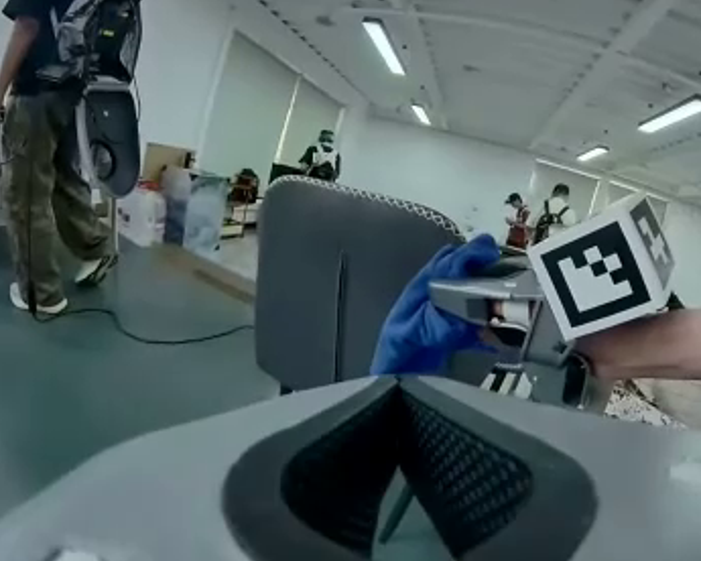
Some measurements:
Prompt: is the camera less than 0.2 metres away from the cloth
Response: no

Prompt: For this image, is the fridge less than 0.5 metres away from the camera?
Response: not found

